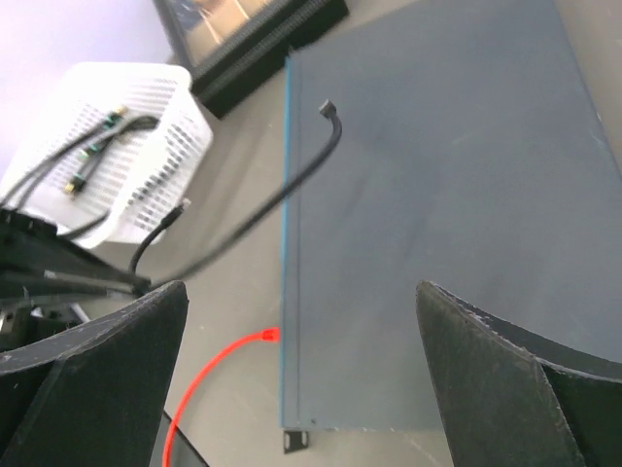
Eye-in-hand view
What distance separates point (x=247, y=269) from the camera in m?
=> 0.46 m
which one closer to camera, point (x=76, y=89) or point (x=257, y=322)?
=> point (x=257, y=322)
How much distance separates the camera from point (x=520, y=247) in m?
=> 0.29 m
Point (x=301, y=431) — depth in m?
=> 0.34 m
